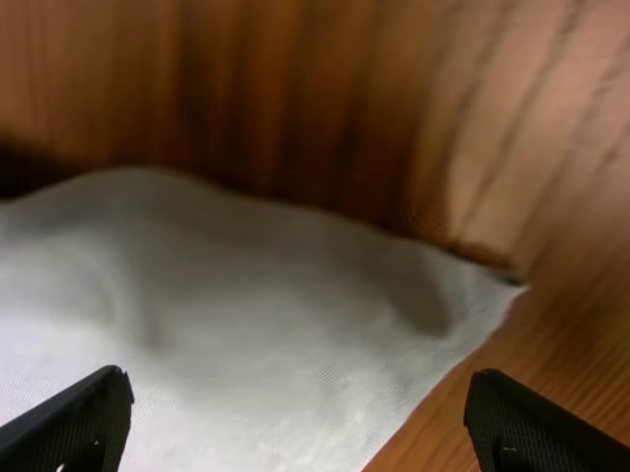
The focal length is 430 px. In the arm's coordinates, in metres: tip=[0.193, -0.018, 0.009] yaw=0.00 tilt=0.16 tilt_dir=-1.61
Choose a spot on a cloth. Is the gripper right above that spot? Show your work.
Cloth: at (285, 321)
Spot straight below the gripper: (298, 325)
Error right in the picture ~ -0.003 m
Error up in the picture ~ 0.002 m
Picture right, in the arm's axes = (cos(yaw), sin(yaw)) = (cos(0.00), sin(0.00)) = (1.000, 0.000)
Picture up, in the arm's axes = (-sin(yaw), cos(yaw)) = (0.000, 1.000)
Move = error right * picture right + error up * picture up = -0.003 * (1.000, 0.000) + 0.002 * (0.000, 1.000) = (-0.003, 0.002) m
Goal = tip + move = (0.193, -0.018) + (-0.003, 0.002) = (0.190, -0.016) m
Length of the move = sqrt((-0.003)**2 + 0.002**2) = 0.004 m
Lined up (within 0.02 m)? 0.004 < 0.02, so yes
